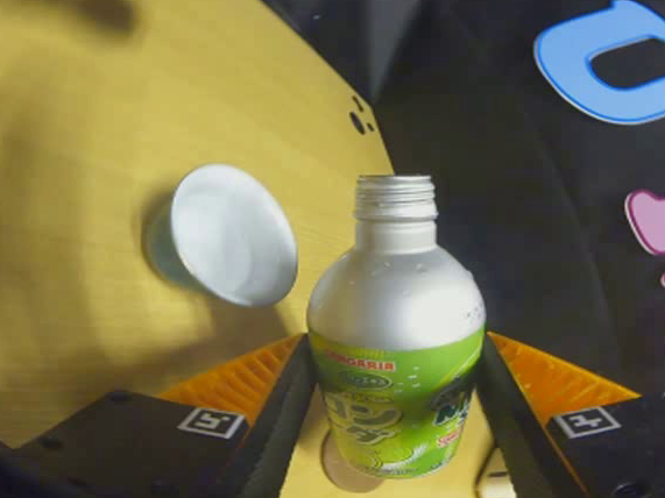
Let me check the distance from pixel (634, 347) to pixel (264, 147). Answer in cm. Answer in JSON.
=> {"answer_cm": 56}
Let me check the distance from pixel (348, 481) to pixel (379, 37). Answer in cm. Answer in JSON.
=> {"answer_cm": 79}
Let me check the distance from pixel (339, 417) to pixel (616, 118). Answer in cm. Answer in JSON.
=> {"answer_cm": 54}
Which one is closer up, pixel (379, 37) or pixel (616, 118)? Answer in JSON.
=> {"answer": "pixel (616, 118)"}
